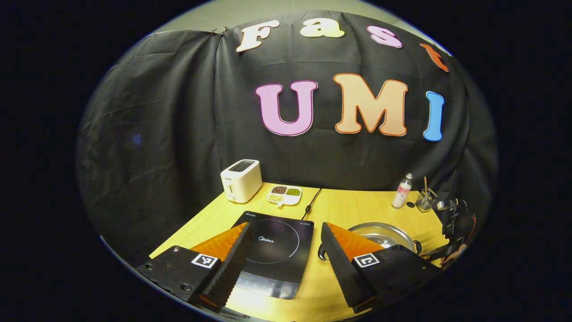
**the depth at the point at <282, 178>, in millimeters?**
Around 750mm

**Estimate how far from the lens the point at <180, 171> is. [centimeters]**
Around 61.0cm

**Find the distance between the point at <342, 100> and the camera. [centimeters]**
Around 50.0cm

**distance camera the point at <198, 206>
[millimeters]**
Around 742mm

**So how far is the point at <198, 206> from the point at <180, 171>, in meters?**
Around 0.288m

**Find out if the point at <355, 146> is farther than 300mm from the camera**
Yes

